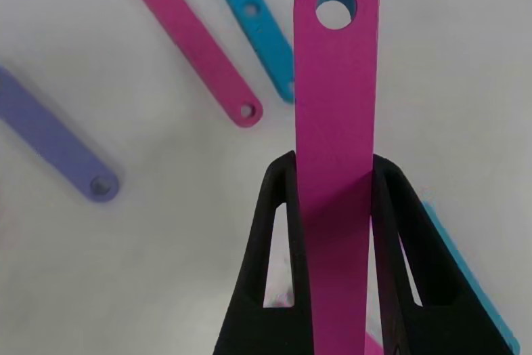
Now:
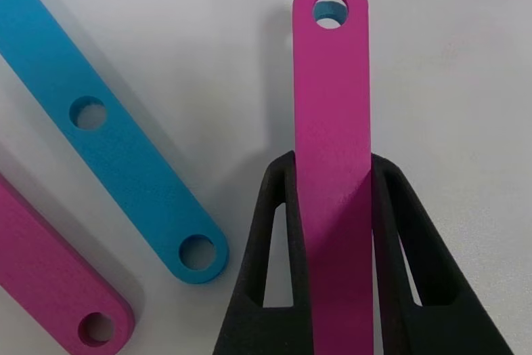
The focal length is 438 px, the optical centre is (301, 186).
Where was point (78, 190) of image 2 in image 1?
[239, 53]
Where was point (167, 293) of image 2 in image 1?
[277, 112]
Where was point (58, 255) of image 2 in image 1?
[233, 80]
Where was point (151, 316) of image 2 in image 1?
[269, 121]
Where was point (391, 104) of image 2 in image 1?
[395, 44]
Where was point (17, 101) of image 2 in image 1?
[213, 3]
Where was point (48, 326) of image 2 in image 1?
[226, 112]
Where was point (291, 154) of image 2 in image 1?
on the gripper
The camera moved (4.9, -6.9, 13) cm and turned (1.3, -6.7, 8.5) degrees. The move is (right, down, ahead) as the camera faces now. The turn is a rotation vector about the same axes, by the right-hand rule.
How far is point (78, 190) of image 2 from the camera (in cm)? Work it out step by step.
Match in image 1: (239, 53)
Lens distortion: small
With the camera's turn undone = (239, 53) rotated by (-1.3, 6.7, -8.5) degrees = (273, 72)
Parallax in x = 273 - 78 = 195 px
Pixels from centre = 273 - 301 = -28 px
Depth = (focal length · move right - pixels from centre · move ahead) / parallax = (438 · 4.9 - (-28) · 13) / 195 = (2146.2 - (-364)) / 195 = 2510.2 / 195 = 12.9 cm
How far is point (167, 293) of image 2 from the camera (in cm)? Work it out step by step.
Match in image 1: (277, 112)
Lens distortion: small
With the camera's turn undone = (277, 112) rotated by (-1.3, 6.7, -8.5) degrees = (318, 123)
Parallax in y = 123 - 293 = -170 px
Pixels from centre = 123 - 186 = -63 px
Depth = (focal length · move down - pixels from centre · move ahead) / parallax = (438 · (-6.9) - (-63) · 13) / (-170) = (-3022.2 - (-819)) / (-170) = -2203.2 / (-170) = 13.0 cm
